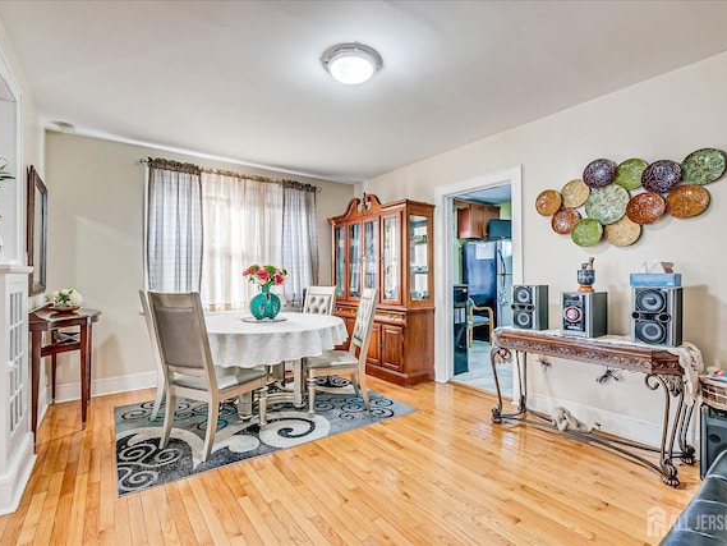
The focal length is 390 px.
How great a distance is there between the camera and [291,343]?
276cm

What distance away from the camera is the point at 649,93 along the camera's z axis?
2571mm

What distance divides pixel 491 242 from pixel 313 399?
3.94 meters

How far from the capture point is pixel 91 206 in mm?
3780

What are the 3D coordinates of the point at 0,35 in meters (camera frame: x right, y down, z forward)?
(-1.91, -1.25, 2.08)

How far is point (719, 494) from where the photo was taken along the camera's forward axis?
49.3 inches

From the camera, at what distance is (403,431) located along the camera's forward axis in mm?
2863

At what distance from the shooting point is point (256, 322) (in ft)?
10.5

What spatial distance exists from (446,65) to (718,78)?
1640 millimetres

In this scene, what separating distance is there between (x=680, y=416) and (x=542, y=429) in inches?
33.7

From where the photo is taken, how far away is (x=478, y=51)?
2238 millimetres

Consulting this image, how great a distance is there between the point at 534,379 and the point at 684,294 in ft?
4.20

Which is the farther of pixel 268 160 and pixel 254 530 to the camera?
pixel 268 160

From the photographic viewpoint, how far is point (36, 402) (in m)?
2.68

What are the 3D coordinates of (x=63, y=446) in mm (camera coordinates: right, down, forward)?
(-2028, 1175, 2660)

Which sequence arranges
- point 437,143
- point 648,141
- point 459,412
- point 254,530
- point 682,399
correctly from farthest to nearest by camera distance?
point 437,143 → point 459,412 → point 648,141 → point 682,399 → point 254,530

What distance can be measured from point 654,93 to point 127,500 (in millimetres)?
4004

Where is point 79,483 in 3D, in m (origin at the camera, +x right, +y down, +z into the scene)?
(-1.58, 1.18, 2.19)

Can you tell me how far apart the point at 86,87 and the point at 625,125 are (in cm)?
381

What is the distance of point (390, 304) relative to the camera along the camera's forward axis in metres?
4.23

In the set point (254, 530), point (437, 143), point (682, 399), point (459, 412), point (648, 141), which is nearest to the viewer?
point (254, 530)

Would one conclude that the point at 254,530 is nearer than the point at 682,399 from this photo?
Yes

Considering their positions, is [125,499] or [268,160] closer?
[125,499]
